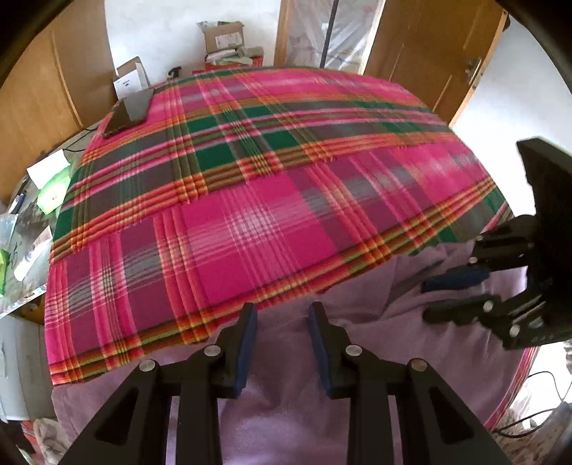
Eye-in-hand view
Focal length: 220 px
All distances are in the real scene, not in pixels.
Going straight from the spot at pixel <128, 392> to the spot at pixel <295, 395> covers 3.3 in.
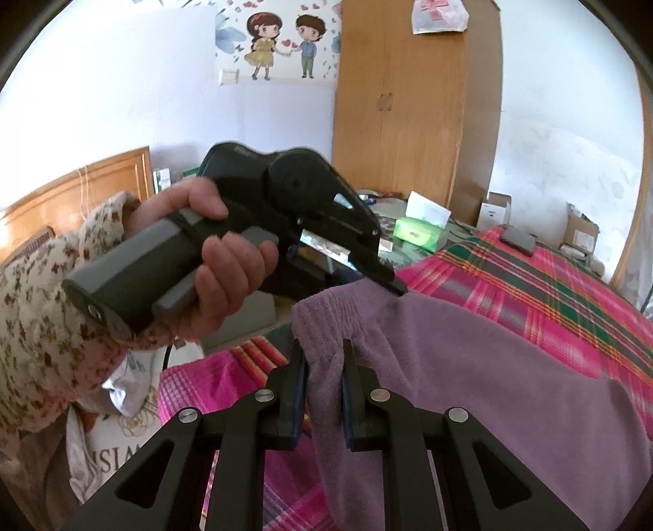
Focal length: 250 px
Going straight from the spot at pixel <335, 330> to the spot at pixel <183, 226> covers 3.5 in.
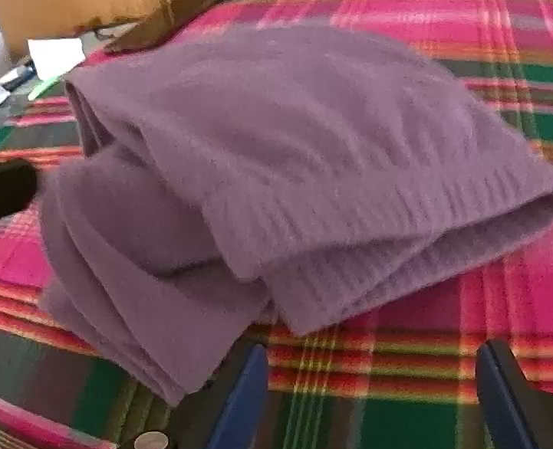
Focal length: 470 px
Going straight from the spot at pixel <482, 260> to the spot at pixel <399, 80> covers 3.8 in.
